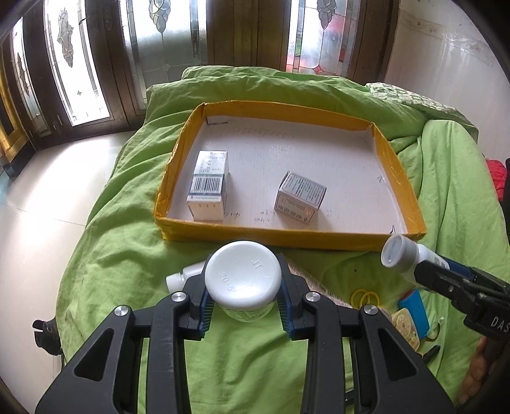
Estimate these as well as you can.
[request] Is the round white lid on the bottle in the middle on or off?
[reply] The lid is on, so the bottle is closed.
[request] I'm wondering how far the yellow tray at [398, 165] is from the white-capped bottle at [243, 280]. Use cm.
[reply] 28.9
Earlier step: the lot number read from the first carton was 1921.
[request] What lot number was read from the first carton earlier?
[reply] The lot number read was 1921.
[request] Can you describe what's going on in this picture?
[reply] Black gripper arms hold a white-capped bottle near a yellow-edged tray of small cartons on a green cloth, with another gripper holding a white bottle at the right.
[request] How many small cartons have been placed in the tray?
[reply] There are two small cartons in the tray.
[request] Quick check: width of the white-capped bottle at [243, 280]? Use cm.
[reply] 3.3
